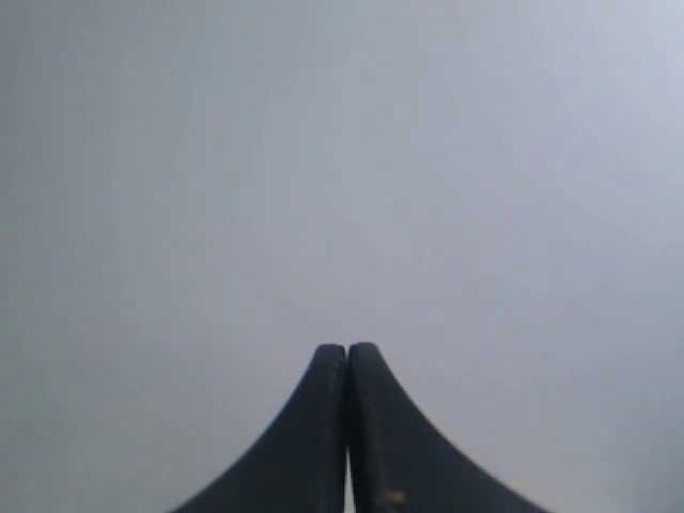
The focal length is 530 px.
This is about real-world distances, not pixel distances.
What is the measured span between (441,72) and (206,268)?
303mm

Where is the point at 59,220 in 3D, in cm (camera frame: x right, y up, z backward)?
(-27.9, 1.5, -52.8)

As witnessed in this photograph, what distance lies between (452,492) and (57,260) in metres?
0.553

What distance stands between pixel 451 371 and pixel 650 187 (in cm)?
26.8

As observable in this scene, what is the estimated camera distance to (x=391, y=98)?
518 mm

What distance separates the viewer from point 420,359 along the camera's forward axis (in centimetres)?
54.0

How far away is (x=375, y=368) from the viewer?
0.103m

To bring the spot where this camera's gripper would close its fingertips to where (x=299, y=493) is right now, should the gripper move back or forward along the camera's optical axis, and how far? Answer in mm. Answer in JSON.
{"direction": "back", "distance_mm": 58}

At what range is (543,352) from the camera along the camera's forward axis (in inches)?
21.24

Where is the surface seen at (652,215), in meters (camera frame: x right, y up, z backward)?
(0.308, 0.021, -0.526)

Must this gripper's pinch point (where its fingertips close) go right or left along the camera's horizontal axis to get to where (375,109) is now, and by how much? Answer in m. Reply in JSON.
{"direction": "right", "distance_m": 0.033}

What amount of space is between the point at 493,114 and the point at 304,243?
8.87 inches

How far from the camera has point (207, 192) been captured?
20.72 inches

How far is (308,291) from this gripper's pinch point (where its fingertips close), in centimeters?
41.6

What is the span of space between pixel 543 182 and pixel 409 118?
0.481ft

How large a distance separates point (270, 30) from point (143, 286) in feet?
0.929

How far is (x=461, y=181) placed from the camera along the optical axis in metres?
0.524

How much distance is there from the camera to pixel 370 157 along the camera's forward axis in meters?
0.524

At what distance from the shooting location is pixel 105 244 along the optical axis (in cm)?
53.0

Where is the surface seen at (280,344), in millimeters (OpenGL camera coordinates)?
(-61, -111, -539)

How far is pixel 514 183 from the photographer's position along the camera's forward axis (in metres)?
0.524

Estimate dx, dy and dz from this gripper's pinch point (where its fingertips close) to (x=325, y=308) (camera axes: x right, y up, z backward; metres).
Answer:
(-0.017, -0.040, -0.415)
